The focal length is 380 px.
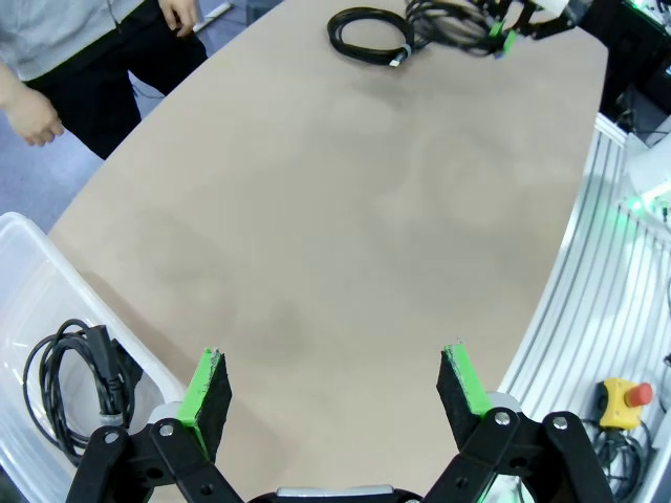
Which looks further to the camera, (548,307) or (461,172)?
(548,307)

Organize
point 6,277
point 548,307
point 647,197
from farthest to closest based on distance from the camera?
point 647,197 > point 548,307 > point 6,277

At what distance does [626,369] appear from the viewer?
0.531 metres

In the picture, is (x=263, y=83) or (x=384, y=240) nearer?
(x=384, y=240)

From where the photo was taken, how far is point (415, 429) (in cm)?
37.1

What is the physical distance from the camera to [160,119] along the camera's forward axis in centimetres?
49.7

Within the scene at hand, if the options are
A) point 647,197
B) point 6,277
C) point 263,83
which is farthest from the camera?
point 647,197

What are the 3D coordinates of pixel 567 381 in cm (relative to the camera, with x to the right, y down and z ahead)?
(38.6, 20.6, 52.6)

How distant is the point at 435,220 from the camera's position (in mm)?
451

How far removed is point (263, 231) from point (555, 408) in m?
0.525

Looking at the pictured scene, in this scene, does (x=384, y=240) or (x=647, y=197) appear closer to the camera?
(x=384, y=240)

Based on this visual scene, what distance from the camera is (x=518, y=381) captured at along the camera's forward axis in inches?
20.74

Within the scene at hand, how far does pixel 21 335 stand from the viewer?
0.382m

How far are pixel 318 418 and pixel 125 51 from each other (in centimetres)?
74.9

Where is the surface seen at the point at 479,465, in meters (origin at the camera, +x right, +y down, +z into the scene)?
(0.035, 0.051, 0.078)

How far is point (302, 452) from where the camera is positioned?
1.183 feet

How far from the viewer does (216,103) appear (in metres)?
0.506

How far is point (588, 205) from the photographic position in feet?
2.077

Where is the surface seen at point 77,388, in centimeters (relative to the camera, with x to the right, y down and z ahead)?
(-31.3, 15.8, 36.7)

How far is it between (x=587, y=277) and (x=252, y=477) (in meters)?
0.627

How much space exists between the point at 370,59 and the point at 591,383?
64.9 centimetres

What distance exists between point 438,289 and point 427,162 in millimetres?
170

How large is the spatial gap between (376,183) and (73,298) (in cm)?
41.6
